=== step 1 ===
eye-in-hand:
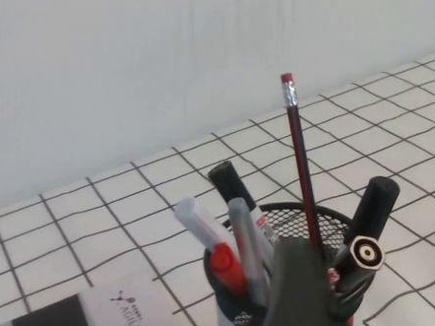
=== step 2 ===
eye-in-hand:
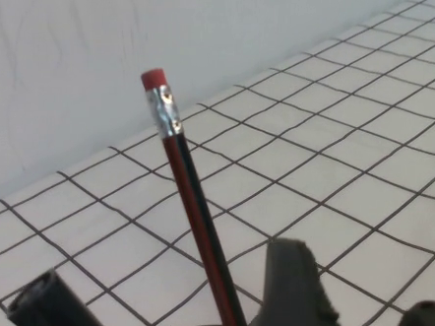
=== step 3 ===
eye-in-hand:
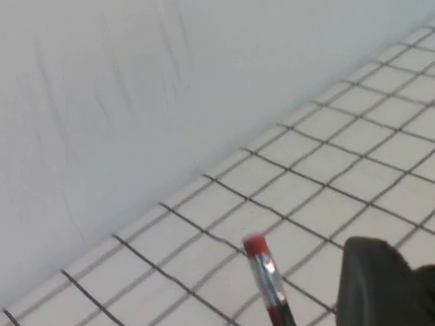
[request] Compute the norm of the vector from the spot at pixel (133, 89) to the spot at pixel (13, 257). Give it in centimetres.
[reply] Looks like 14.4 cm.
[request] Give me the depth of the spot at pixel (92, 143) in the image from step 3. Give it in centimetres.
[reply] 41.9 cm, roughly.
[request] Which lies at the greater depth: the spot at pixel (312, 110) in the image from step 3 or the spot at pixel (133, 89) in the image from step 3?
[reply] The spot at pixel (312, 110) in the image from step 3 is farther.
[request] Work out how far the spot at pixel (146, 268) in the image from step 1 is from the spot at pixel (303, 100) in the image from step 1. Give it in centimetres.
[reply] Just about 30.8 cm.
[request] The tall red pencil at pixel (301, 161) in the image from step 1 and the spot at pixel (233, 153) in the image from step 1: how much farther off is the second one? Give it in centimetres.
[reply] The spot at pixel (233, 153) in the image from step 1 is 26.0 cm farther back.
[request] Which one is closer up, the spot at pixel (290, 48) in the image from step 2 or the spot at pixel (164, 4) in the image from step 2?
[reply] The spot at pixel (164, 4) in the image from step 2 is nearer the lens.
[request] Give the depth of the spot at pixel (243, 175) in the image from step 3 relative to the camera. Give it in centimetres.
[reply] About 48.9 cm from the camera.
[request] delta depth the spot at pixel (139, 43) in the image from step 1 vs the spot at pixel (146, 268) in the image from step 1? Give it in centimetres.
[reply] Something like 9.9 cm.
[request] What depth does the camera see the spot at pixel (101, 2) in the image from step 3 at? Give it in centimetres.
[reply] It's about 38.3 cm away.
